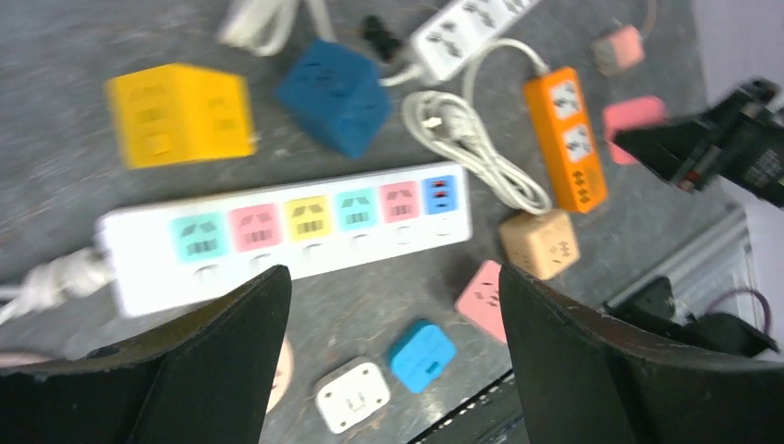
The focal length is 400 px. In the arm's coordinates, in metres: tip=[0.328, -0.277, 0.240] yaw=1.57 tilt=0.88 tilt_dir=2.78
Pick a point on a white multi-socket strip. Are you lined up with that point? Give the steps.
White multi-socket strip: at (469, 22)
Spot straight below the gripper: (301, 230)
Gap right in the image ≈ 0.158 m
Gap up in the image ≈ 0.189 m
Image right, in the arm's axes = (cos(yaw), sin(yaw)) = (cos(1.57), sin(1.57)) = (0.001, 1.000)
Image up, in the arm's axes = (-sin(yaw), cos(yaw)) = (-1.000, 0.001)
Move = gap right · image right + gap up · image up = 0.158 · (0.001, 1.000) + 0.189 · (-1.000, 0.001) = (-0.189, 0.158) m
Goal = tip + move = (0.328, -0.277) + (-0.189, 0.158) = (0.139, -0.119) m
Distance to move = √((-0.189)² + 0.158²) = 0.246 m
Lined up (within 0.02 m)? 0.246 ≥ 0.02, so no
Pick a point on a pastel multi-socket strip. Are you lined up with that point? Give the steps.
Pastel multi-socket strip: at (189, 247)
Spot straight below the gripper: (301, 230)
Gap right in the image ≈ -0.084 m
Gap up in the image ≈ -0.009 m
Image right, in the arm's axes = (cos(yaw), sin(yaw)) = (cos(1.57), sin(1.57)) = (0.001, 1.000)
Image up, in the arm's axes = (-sin(yaw), cos(yaw)) = (-1.000, 0.001)
Move = gap right · image right + gap up · image up = -0.084 · (0.001, 1.000) + (-0.009) · (-1.000, 0.001) = (0.009, -0.084) m
Goal = tip + move = (0.328, -0.277) + (0.009, -0.084) = (0.337, -0.361) m
Distance to move = √(0.009² + (-0.084)²) = 0.084 m
Lined up (within 0.02 m)? 0.084 ≥ 0.02, so no
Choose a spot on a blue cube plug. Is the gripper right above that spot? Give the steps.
Blue cube plug: at (330, 92)
Spot straight below the gripper: (301, 230)
Gap right in the image ≈ 0.015 m
Gap up in the image ≈ 0.103 m
Image right, in the arm's axes = (cos(yaw), sin(yaw)) = (cos(1.57), sin(1.57)) = (0.001, 1.000)
Image up, in the arm's axes = (-sin(yaw), cos(yaw)) = (-1.000, 0.001)
Move = gap right · image right + gap up · image up = 0.015 · (0.001, 1.000) + 0.103 · (-1.000, 0.001) = (-0.103, 0.015) m
Goal = tip + move = (0.328, -0.277) + (-0.103, 0.015) = (0.225, -0.262) m
Distance to move = √((-0.103)² + 0.015²) = 0.104 m
Lined up (within 0.02 m)? 0.104 ≥ 0.02, so no
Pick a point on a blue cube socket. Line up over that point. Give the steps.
Blue cube socket: at (422, 351)
Spot straight below the gripper: (301, 230)
Gap right in the image ≈ 0.122 m
Gap up in the image ≈ -0.131 m
Image right, in the arm's axes = (cos(yaw), sin(yaw)) = (cos(1.57), sin(1.57)) = (0.001, 1.000)
Image up, in the arm's axes = (-sin(yaw), cos(yaw)) = (-1.000, 0.001)
Move = gap right · image right + gap up · image up = 0.122 · (0.001, 1.000) + (-0.131) · (-1.000, 0.001) = (0.131, 0.122) m
Goal = tip + move = (0.328, -0.277) + (0.131, 0.122) = (0.459, -0.155) m
Distance to move = √(0.131² + 0.122²) = 0.179 m
Lined up before the move (within 0.02 m)? 0.179 ≥ 0.02, so no
